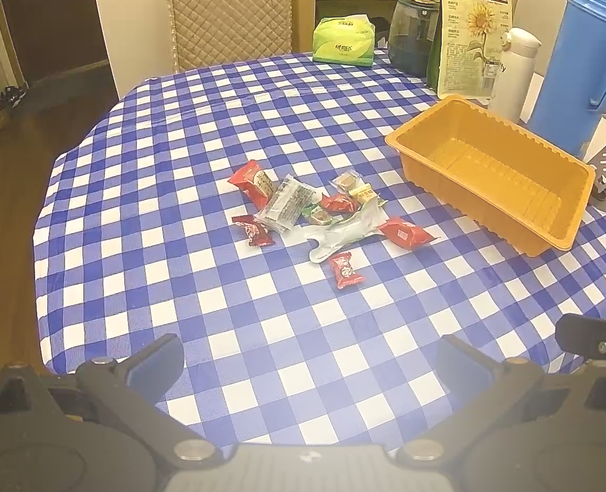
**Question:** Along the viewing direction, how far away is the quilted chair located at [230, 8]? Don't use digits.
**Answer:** one hundred sixteen centimetres

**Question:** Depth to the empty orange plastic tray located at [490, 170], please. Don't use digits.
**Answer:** fifty-six centimetres

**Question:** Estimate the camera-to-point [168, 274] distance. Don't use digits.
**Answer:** forty-three centimetres

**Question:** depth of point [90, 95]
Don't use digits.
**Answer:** two hundred thirty-three centimetres

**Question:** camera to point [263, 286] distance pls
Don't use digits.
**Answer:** forty-two centimetres

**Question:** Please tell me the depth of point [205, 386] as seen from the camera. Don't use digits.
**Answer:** thirty-five centimetres

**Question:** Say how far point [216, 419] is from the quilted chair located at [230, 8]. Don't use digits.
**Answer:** one hundred twenty-nine centimetres

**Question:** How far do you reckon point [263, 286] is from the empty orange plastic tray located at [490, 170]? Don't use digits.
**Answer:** forty centimetres

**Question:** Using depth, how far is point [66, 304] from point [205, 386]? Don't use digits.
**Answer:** twenty-one centimetres

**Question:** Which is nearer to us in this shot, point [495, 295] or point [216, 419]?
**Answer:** point [216, 419]

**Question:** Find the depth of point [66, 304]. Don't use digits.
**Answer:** forty centimetres

